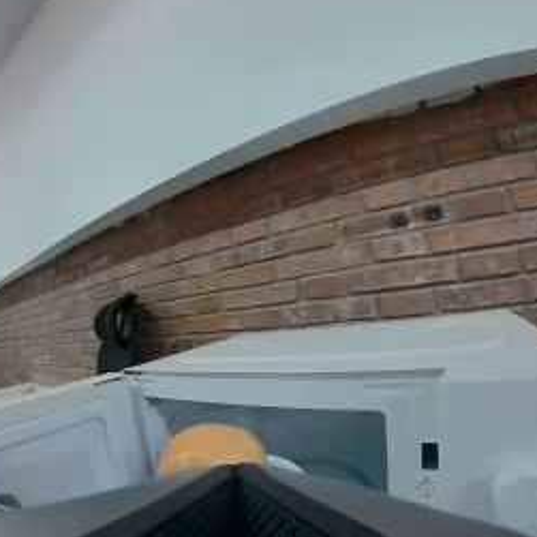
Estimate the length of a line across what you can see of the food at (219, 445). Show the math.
Physical size: about 8.2 cm
Edge pixels: (163, 452), (259, 441)
Size in the image = sqrt((259 - 163)^2 + (452 - 441)^2) = 97 px
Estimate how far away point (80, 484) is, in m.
0.30
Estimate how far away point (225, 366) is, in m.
0.30
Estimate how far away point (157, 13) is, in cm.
78.4
